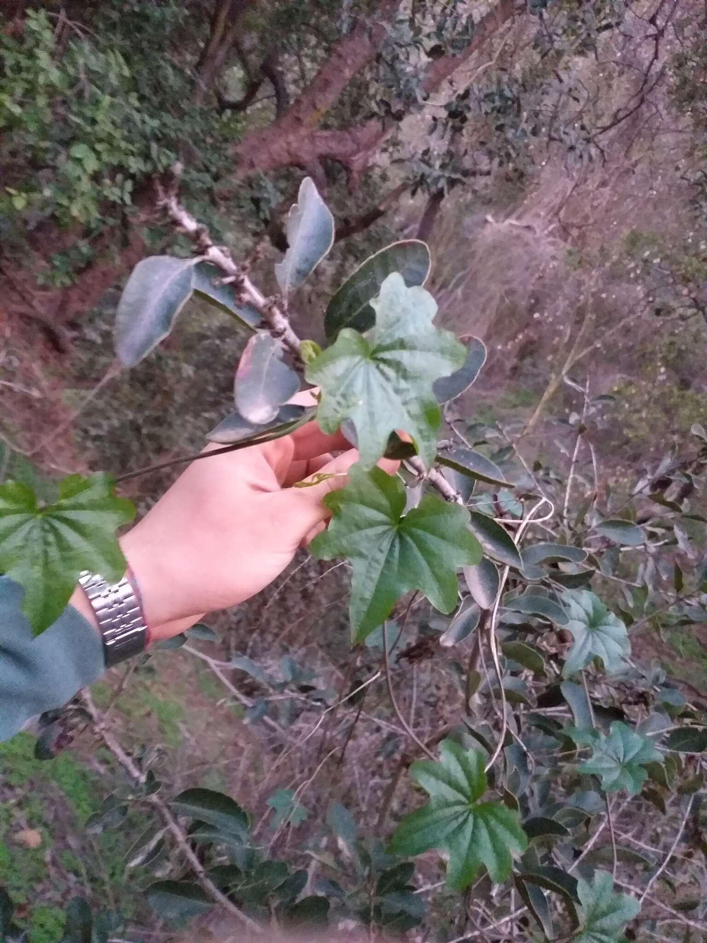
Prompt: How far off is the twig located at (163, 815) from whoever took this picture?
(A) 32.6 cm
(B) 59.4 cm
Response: B

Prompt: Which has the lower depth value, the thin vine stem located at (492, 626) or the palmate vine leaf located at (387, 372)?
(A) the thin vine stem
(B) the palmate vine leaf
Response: B

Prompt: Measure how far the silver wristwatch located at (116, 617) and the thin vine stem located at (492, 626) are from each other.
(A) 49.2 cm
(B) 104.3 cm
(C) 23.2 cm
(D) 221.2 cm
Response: C

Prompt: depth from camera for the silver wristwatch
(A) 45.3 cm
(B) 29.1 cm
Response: A

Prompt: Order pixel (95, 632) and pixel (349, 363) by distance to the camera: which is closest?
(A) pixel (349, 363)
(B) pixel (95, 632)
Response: A

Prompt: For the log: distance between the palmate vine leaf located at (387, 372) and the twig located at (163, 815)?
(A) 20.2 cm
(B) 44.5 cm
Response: B

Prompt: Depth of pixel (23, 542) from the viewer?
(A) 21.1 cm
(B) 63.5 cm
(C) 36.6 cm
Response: C

